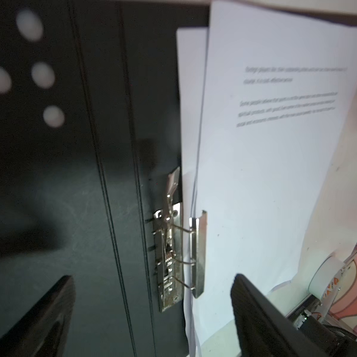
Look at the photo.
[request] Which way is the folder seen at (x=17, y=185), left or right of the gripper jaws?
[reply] Left.
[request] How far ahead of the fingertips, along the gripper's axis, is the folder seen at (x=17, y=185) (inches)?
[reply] 0.6in.
